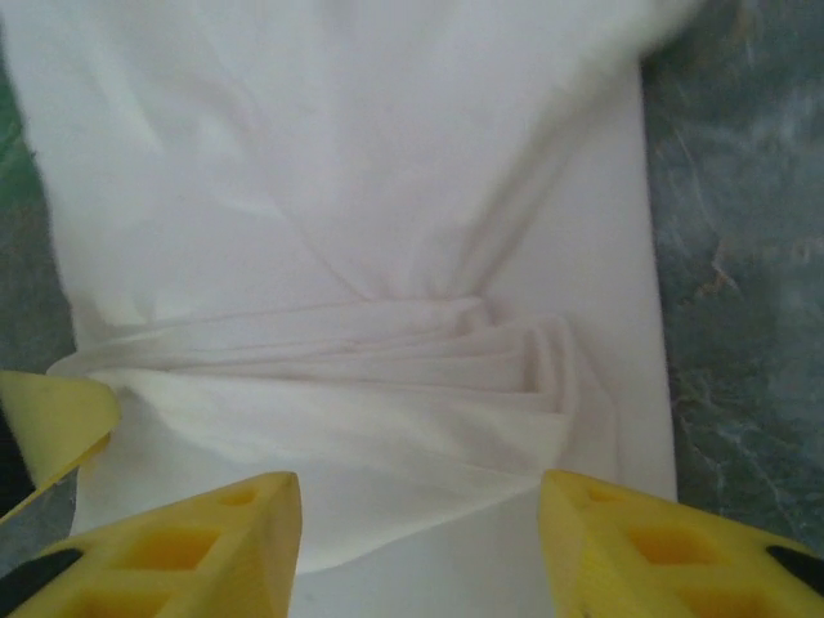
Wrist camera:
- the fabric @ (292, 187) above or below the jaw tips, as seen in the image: above
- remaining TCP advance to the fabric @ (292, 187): 96 mm
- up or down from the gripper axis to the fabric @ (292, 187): up
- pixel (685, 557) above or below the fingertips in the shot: below
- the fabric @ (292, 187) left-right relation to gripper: left
